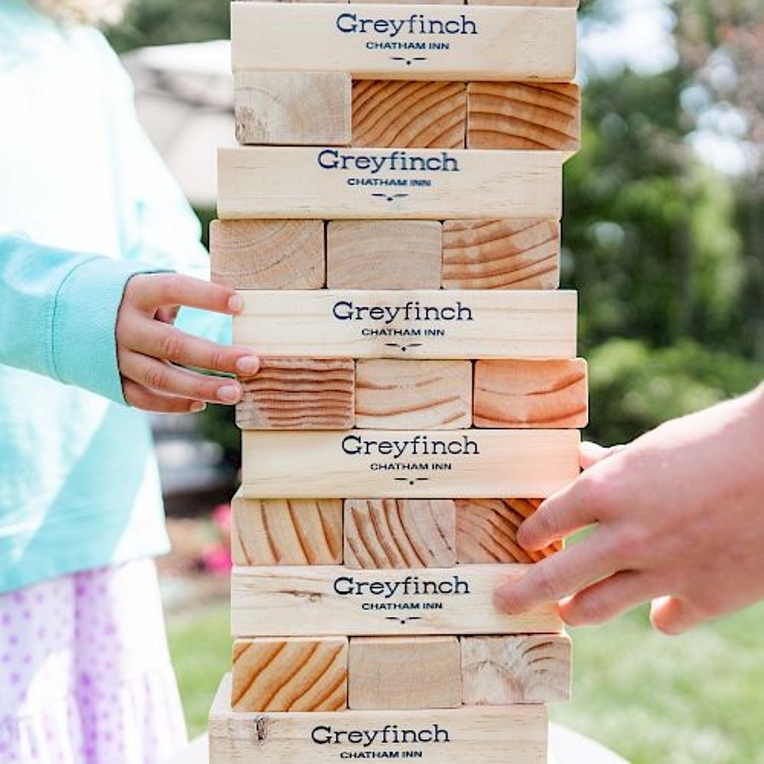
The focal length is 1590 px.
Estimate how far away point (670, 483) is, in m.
0.809
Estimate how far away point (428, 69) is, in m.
0.881
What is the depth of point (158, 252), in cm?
113.7
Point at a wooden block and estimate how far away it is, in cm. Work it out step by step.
Location: (385, 184)
Opposite edges: (217, 181), (560, 184)
Size in the image = √((560 - 217)² + (184 - 181)²) = 343 px
Physical size ≈ 19.0 cm
Depth = focal length · physical size / size in the image = 1590 · 19.0 / 343 = 88.1 cm
